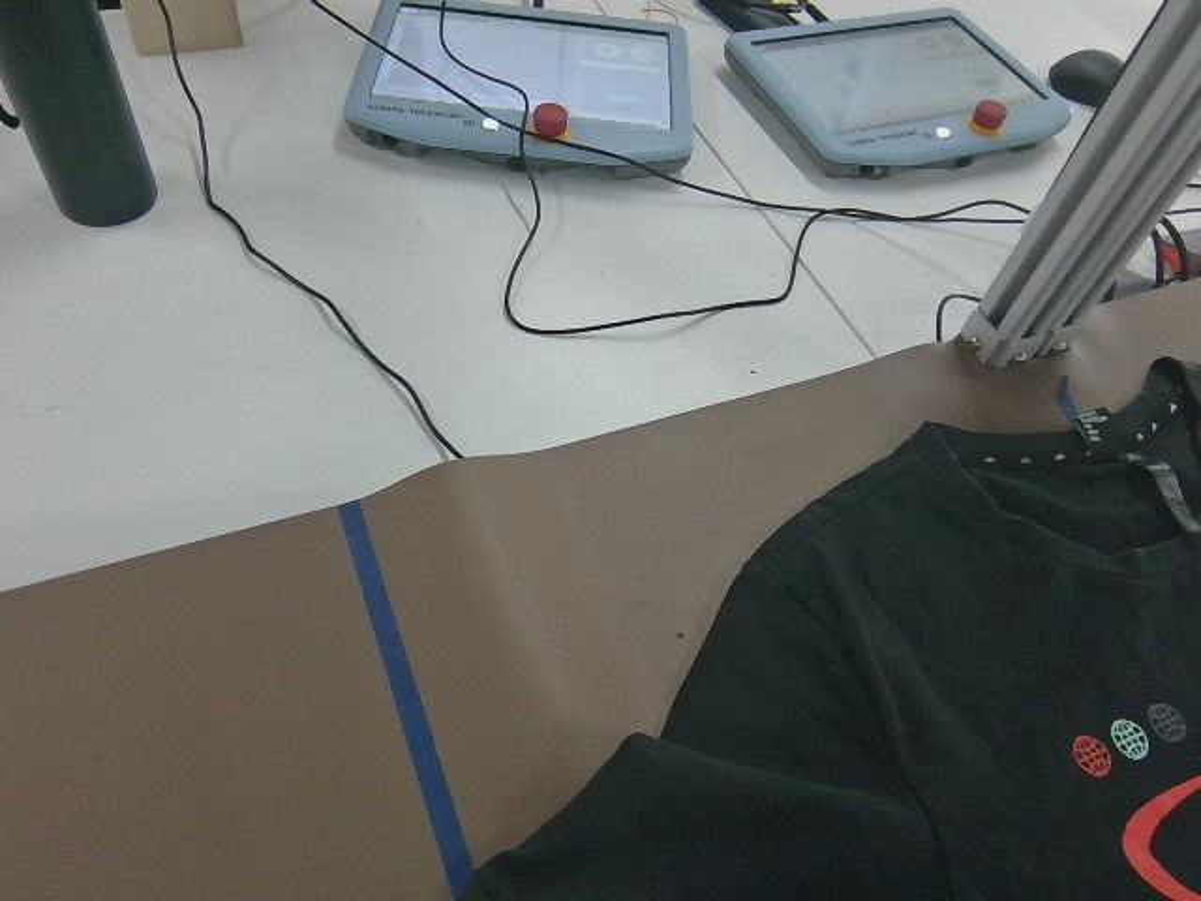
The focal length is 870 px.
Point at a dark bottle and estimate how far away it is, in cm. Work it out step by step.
Position in the image: (60, 76)
Edges: (21, 125), (123, 91)
Span in pixels = √((123 − 21)² + (125 − 91)²) = 108 px
Physical span ≈ 7.0 cm
Depth = focal length × physical span ÷ span in pixels = 870 × 7.0 ÷ 108 = 56.4 cm
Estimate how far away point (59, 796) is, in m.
0.322
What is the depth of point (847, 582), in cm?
40.9
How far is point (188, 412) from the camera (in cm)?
55.9
